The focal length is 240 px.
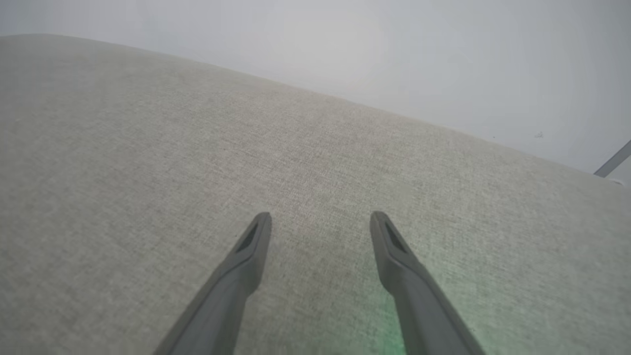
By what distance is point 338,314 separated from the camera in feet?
0.347

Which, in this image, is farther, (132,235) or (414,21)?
(414,21)

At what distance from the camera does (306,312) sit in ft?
0.345

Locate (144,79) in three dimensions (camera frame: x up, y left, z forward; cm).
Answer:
(10.7, 18.6, 26.2)

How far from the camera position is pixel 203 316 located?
0.061 m

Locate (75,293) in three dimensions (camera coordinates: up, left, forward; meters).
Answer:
(-0.049, 0.101, 0.098)

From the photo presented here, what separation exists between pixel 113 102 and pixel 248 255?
0.233 meters

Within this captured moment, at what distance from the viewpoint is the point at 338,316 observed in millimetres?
105

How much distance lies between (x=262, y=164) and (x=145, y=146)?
86mm

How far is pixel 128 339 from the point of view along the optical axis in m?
0.087

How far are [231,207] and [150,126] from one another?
116mm

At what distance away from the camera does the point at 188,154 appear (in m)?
0.171

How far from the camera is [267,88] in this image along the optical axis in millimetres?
277

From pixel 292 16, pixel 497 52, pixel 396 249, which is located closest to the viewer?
pixel 396 249

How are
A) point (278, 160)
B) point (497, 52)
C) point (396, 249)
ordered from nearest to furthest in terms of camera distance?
point (396, 249) → point (278, 160) → point (497, 52)

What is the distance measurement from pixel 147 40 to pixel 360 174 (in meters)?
0.551

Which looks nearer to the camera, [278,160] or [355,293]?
[355,293]

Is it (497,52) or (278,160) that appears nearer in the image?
(278,160)

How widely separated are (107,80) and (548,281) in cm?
40.6

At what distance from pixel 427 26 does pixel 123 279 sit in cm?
39.0

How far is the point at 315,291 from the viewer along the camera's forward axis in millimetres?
112

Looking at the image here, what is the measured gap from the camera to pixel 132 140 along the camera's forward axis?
0.177 metres

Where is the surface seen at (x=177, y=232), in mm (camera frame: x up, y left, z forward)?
(-28, 70, 123)
